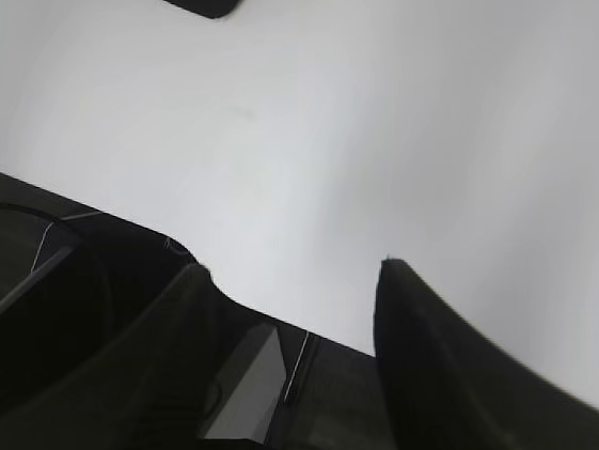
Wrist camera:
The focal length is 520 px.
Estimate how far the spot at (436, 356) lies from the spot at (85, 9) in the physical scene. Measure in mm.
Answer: Approx. 330 mm.
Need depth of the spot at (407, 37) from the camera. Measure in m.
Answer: Approx. 0.298 m.
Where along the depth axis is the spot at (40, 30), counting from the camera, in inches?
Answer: Approx. 13.2 in.
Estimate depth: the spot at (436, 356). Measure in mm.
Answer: Approx. 82 mm.
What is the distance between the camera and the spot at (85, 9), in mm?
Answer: Approx. 327 mm.
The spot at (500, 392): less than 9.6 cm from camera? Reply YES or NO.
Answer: YES.
